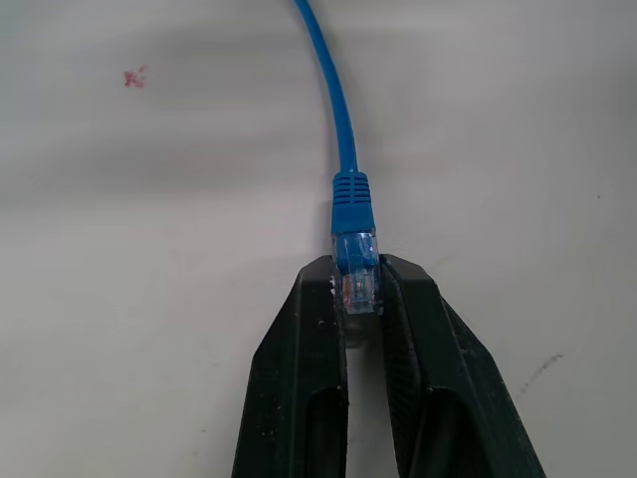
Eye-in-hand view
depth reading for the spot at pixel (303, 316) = 7.1 cm
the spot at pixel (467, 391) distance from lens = 6.0 cm
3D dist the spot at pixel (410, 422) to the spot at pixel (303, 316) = 2.6 cm
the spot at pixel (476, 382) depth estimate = 6.2 cm
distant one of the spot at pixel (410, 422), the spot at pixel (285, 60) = the spot at pixel (285, 60)
